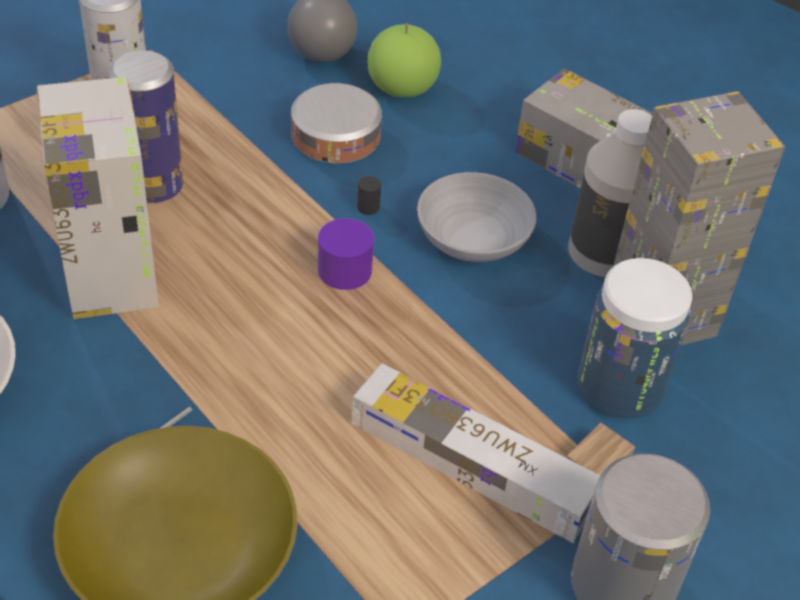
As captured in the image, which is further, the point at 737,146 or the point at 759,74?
the point at 759,74

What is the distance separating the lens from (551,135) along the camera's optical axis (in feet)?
3.852

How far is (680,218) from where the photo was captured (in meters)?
0.939

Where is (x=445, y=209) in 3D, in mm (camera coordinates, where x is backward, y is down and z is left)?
(-1146, -82, -41)

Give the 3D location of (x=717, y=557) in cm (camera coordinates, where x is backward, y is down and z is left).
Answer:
(-92.0, 18.6, -23.0)

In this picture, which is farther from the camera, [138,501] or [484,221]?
[484,221]

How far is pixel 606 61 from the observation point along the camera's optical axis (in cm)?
132.9

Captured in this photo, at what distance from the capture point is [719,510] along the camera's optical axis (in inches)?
37.34

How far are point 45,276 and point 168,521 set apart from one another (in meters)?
0.276

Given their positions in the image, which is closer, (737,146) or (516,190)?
(737,146)

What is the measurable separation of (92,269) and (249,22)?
0.438 metres

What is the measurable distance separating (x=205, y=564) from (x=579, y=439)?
302 millimetres

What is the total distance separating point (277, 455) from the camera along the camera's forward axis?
3.144 ft

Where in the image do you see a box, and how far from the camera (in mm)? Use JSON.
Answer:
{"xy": [98, 195], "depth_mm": 952}

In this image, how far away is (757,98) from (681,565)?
63.6 cm

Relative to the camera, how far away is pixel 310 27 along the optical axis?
4.097 ft

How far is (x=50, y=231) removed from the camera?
1108mm

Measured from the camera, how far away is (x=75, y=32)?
4.300 ft
